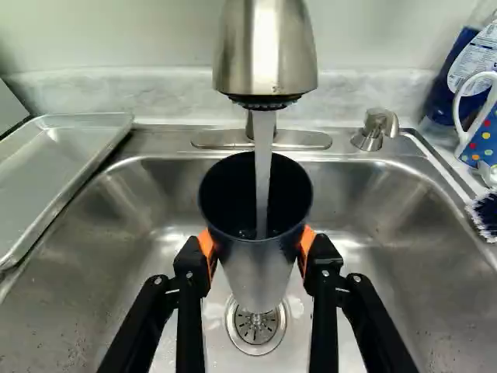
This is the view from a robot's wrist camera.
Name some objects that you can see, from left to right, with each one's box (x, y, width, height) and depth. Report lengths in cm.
- stainless steel sink: [0, 127, 497, 246]; 33.5 cm
- stainless steel faucet: [213, 0, 105, 110]; 7.5 cm
- metal sink strainer: [225, 296, 62, 60]; 33.5 cm
- stainless steel faucet: [351, 108, 48, 44]; 29.0 cm

